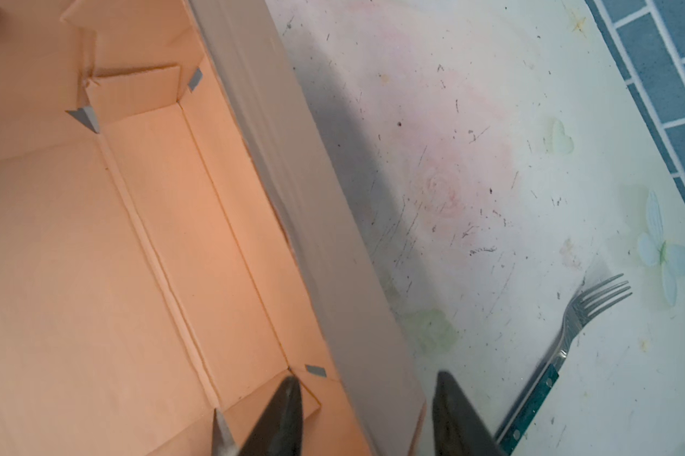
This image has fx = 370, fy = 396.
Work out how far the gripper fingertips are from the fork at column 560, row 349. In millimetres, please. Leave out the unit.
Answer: 278
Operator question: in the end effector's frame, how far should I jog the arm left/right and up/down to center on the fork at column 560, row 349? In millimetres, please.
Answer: right: 166, down: 163
